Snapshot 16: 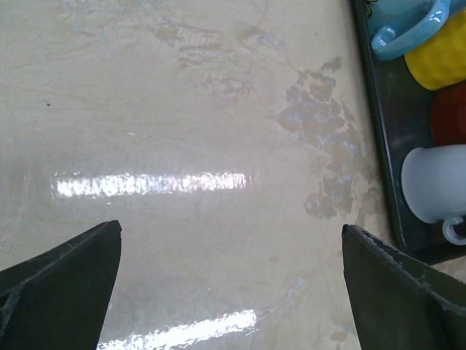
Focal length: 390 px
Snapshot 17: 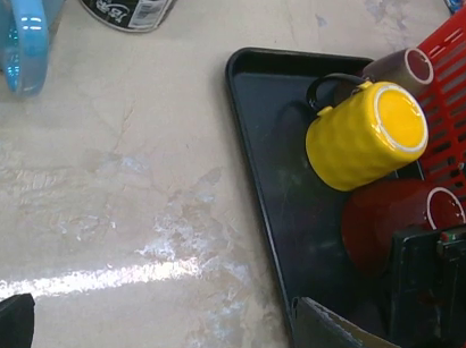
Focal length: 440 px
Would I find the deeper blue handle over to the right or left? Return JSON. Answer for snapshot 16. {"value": "right"}
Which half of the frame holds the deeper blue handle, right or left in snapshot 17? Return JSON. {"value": "left"}
